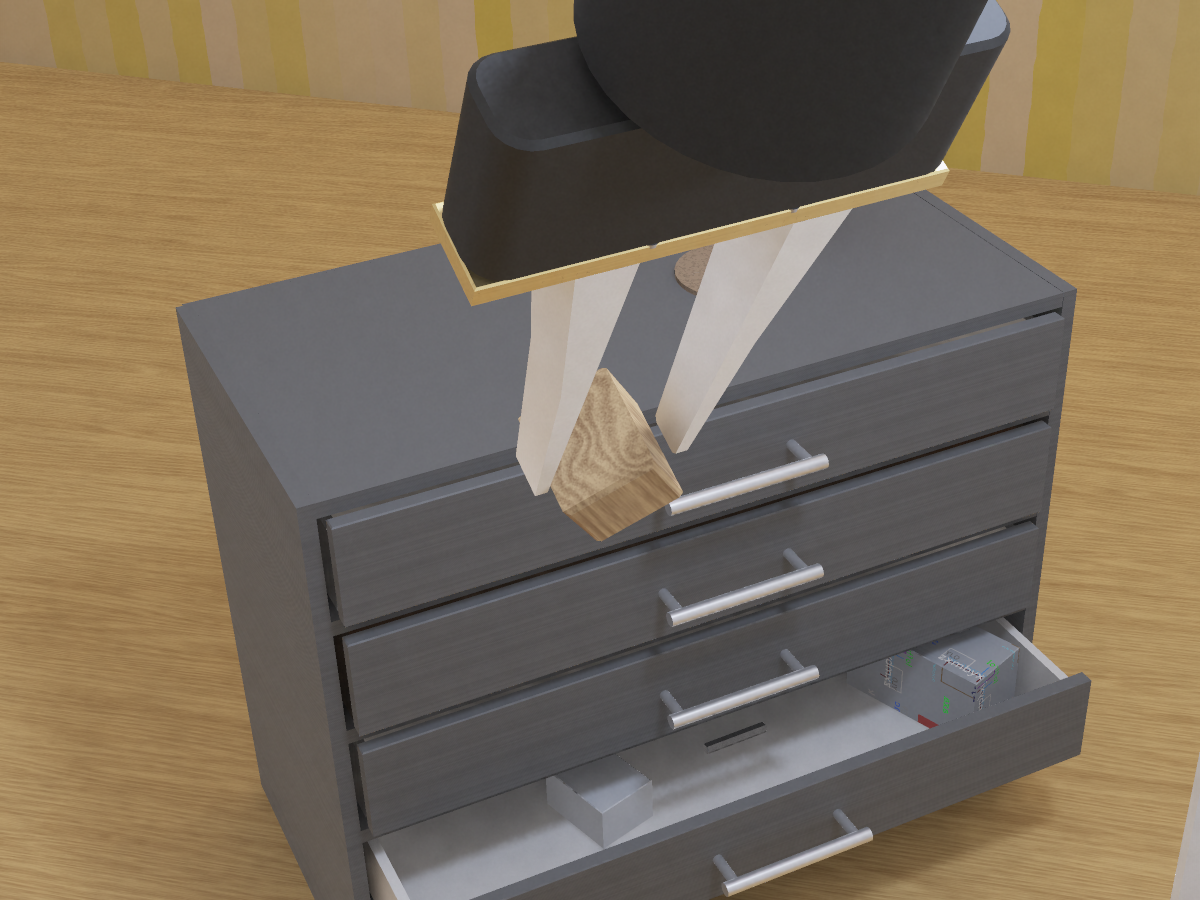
Input: Does the surface at 513,435 appear deeper in the image than the block at 612,464? Write 1 for yes and 0 for no.
Output: 1
Input: How far is the surface at 676,83 from where the picture was taken in millimetres?
Output: 315 millimeters.
Input: Is the surface at 133,251 nearer than 4000 millimeters to the camera or not? Write 1 for yes and 0 for no.
Output: 1
